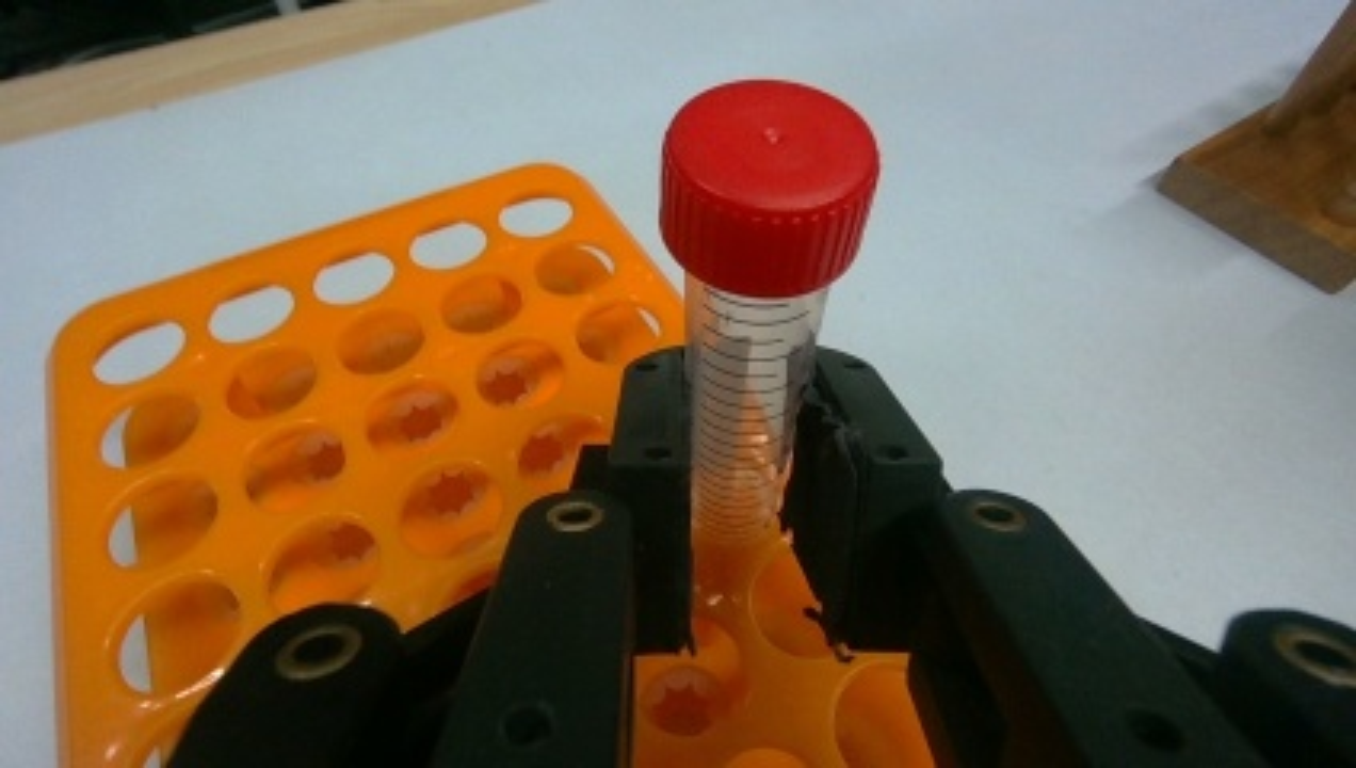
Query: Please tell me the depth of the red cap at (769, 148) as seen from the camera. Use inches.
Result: It's roughly 2.3 inches from the lens.
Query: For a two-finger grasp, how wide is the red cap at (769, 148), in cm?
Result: I'd put it at 1.7 centimetres.
